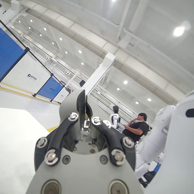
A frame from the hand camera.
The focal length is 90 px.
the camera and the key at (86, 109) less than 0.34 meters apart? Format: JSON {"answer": true}
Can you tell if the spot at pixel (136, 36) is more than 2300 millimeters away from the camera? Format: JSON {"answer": true}
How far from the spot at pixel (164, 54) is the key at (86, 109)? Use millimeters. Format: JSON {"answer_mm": 6413}
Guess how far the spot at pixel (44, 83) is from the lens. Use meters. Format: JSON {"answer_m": 3.43}
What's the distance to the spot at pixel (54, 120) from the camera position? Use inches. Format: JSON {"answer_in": 108}
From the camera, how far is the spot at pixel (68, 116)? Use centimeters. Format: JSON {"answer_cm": 11}
